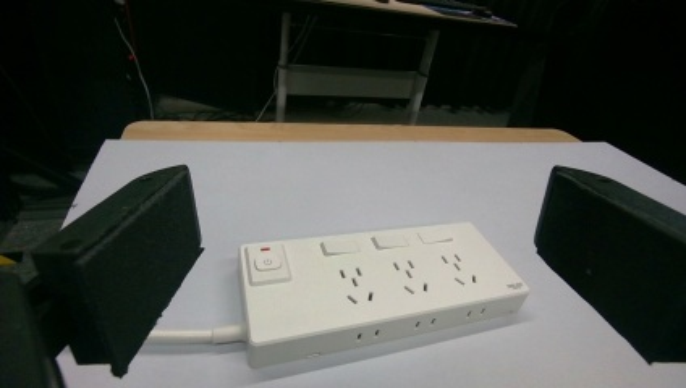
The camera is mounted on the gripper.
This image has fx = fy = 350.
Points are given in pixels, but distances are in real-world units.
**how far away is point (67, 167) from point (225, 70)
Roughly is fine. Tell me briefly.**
Point (225, 70) and point (67, 167) are 0.8 m apart.

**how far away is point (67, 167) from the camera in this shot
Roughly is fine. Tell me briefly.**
The distance between the lens and point (67, 167) is 1.2 m.

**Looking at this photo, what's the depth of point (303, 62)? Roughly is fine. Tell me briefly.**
Along the camera's viewing axis, point (303, 62) is 2.0 m out.

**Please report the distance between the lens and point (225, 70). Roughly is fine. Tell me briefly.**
Point (225, 70) has a depth from the camera of 1.8 m.

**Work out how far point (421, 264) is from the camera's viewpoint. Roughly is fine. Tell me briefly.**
In camera coordinates, point (421, 264) has a depth of 0.3 m.

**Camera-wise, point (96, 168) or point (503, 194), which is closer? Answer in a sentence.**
Of point (96, 168) and point (503, 194), the one in front from the camera's view is point (96, 168).

